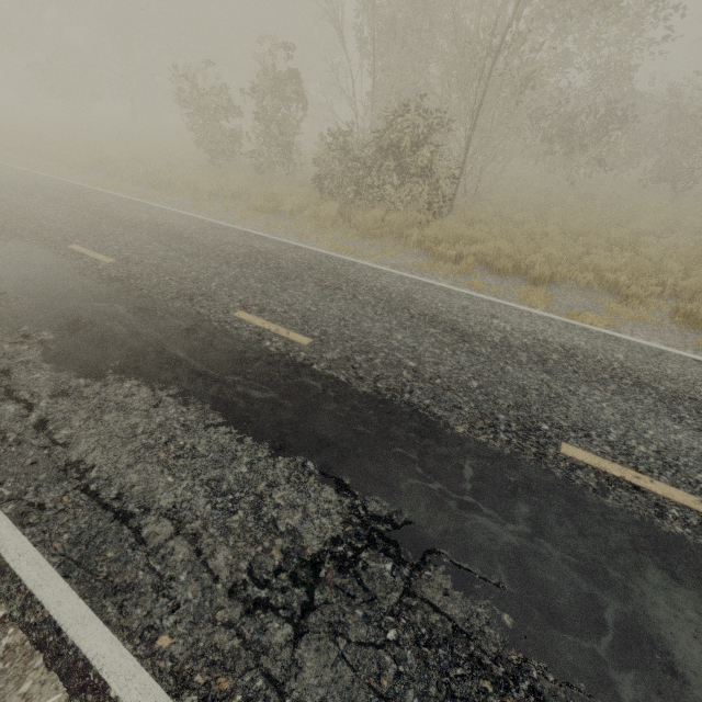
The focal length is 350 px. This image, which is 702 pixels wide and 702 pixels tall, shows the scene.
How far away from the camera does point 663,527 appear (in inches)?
127

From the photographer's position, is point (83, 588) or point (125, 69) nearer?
point (83, 588)

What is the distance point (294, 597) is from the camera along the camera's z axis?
266cm

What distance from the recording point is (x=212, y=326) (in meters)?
5.49

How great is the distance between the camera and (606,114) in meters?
14.3

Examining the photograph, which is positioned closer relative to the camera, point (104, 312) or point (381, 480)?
point (381, 480)

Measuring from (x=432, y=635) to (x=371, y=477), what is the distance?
130 centimetres

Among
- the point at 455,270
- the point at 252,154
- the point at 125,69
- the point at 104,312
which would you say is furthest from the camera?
the point at 125,69

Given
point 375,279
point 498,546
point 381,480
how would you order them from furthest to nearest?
1. point 375,279
2. point 381,480
3. point 498,546

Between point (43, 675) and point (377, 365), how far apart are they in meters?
4.05

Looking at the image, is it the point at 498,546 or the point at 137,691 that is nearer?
the point at 137,691

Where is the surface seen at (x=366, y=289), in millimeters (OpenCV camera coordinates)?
(318, -1241, 7027)

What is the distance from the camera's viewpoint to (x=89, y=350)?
191 inches

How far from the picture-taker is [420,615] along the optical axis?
2598 mm

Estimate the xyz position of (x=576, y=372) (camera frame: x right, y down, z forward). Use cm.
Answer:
(330, 31, 514)

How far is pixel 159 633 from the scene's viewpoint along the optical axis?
2.47 m

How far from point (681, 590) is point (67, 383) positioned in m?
6.52

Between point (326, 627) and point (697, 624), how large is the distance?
109 inches

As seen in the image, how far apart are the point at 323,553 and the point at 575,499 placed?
2.47 meters

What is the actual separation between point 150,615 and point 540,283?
9008mm

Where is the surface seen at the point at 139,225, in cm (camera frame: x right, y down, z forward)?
(-556, -331, 925)

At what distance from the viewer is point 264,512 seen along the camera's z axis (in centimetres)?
316

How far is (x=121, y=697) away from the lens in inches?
87.4
